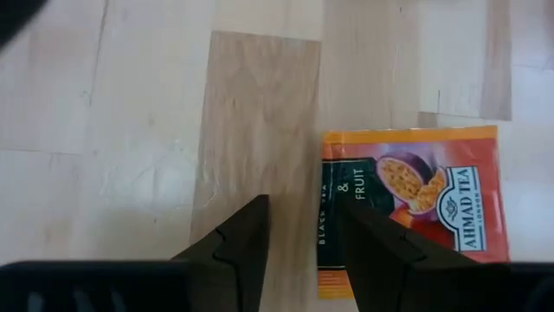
Move the end effector until it points at the red-orange sachet at pixel 407,204 — how far in each direction, sideways and vertical? No need to be exact. Answer: right: 40 millimetres and up: 1 millimetre
